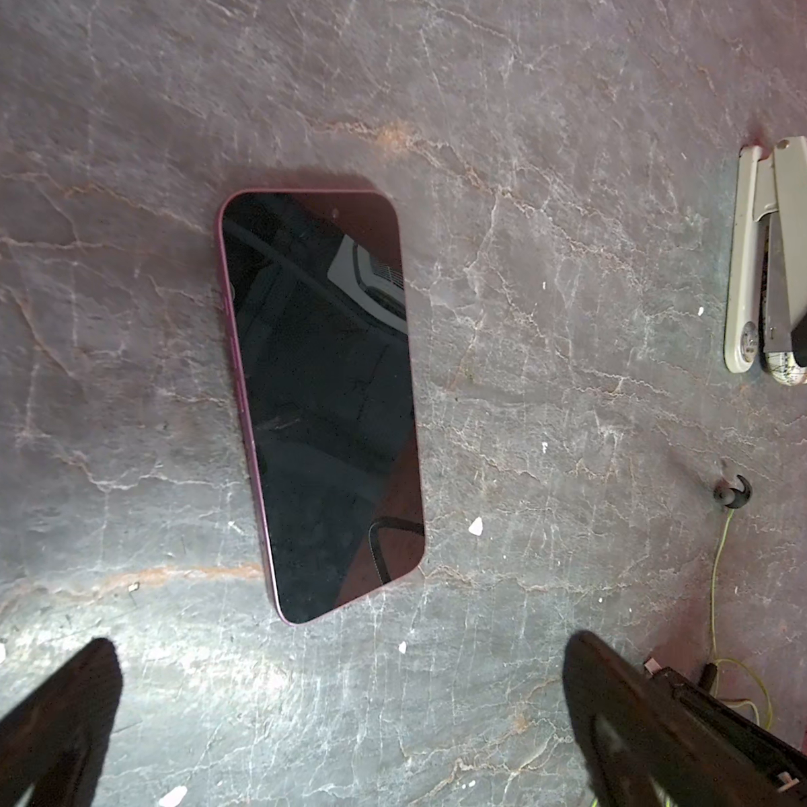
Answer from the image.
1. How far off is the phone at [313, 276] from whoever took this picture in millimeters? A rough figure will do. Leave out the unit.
158
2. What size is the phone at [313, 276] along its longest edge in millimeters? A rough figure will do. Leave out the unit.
144
